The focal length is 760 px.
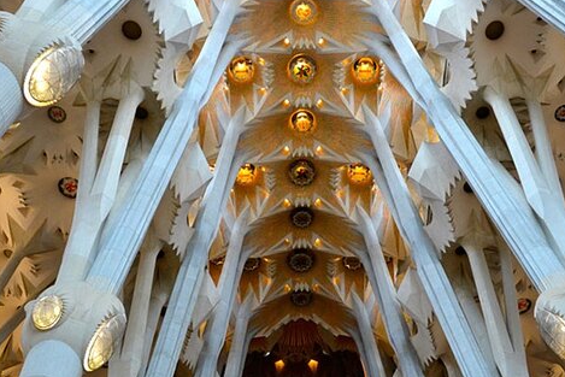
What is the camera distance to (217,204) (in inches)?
683

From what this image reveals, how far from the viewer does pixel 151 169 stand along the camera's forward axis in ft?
39.4

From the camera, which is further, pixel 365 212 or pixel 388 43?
pixel 365 212

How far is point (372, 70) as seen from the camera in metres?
20.2

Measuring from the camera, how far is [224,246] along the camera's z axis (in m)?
21.0

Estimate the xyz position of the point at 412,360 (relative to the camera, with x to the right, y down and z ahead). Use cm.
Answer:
(313, 414, 1827)

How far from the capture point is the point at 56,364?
8.27 m

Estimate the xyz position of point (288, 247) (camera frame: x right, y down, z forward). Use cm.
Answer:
(19, 182, 2355)

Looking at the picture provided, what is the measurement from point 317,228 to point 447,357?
718cm

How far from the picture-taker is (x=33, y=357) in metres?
8.35

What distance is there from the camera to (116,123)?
39.8ft

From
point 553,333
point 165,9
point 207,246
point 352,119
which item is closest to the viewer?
point 553,333

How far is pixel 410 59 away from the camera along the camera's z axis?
1529 centimetres

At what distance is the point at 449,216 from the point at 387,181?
4.06 metres

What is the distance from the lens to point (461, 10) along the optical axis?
42.9ft

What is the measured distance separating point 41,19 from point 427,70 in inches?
342

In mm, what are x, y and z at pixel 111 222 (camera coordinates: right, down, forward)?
(-2382, 469, 10666)

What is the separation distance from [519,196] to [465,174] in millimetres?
1287

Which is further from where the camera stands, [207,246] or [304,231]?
[304,231]

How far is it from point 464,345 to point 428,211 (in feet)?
11.9

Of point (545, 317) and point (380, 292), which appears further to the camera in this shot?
point (380, 292)

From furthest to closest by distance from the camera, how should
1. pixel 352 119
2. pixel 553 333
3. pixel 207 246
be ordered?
pixel 352 119
pixel 207 246
pixel 553 333

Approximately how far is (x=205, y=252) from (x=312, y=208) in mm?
7508
